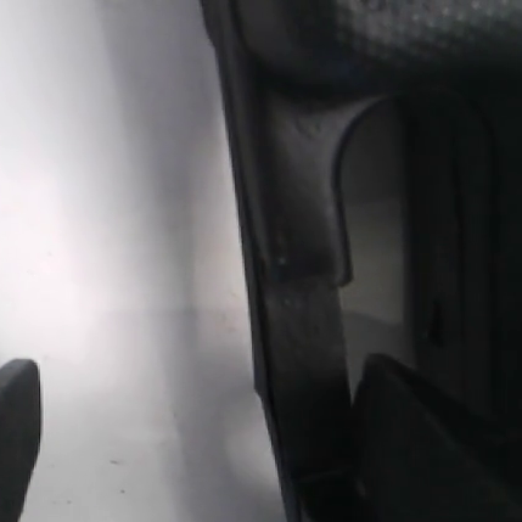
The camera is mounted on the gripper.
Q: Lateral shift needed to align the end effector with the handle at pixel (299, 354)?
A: right by 0.7 inches
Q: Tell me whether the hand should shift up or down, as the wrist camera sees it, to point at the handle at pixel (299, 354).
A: up
